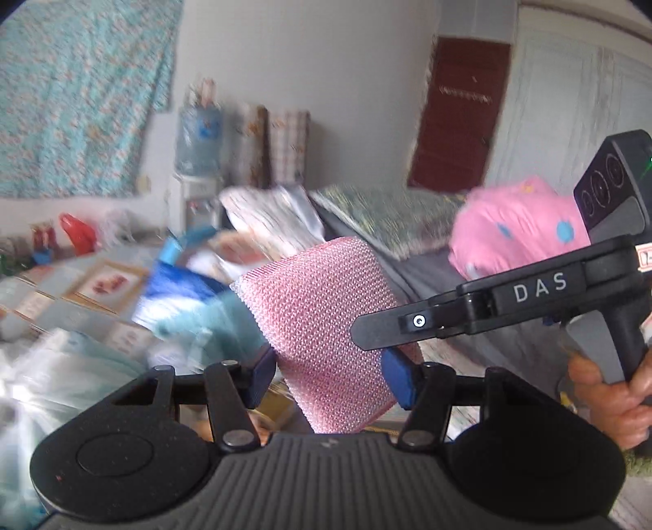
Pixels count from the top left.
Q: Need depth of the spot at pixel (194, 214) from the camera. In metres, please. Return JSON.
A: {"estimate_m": 1.54}
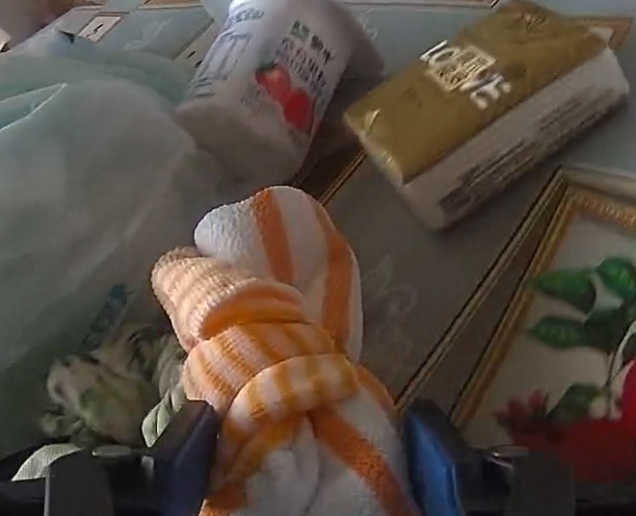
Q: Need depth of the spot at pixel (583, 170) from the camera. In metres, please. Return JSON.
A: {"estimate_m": 0.21}
